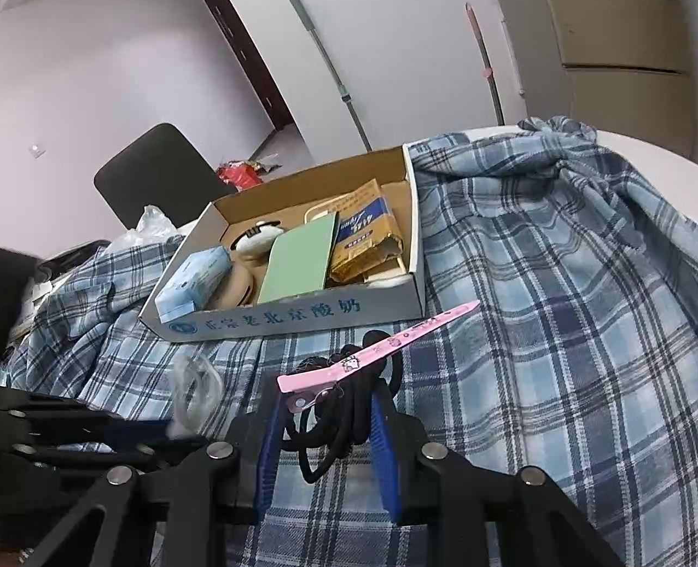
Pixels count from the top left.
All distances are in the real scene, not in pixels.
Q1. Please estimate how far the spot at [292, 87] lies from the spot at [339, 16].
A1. 364 mm

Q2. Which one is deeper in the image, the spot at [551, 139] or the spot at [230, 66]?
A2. The spot at [230, 66]

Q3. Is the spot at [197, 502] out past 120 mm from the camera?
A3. No

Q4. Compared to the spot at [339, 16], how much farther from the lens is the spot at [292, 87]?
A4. 229 mm

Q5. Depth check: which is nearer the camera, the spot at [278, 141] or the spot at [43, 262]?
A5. The spot at [43, 262]

